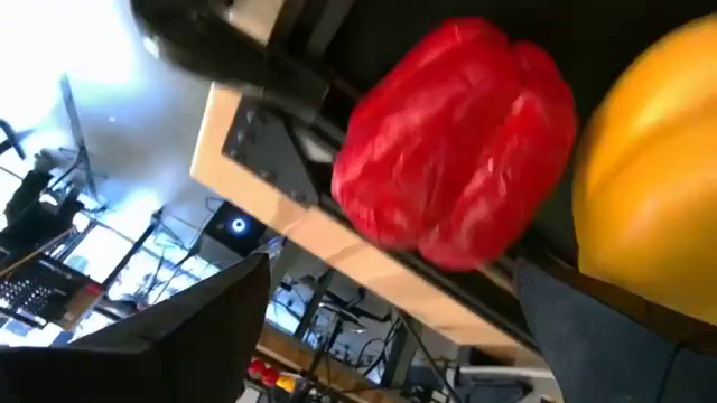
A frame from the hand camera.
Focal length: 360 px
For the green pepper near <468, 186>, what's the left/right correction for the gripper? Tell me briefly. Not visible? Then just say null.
null
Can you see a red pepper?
Yep
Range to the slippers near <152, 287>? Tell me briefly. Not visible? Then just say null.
null
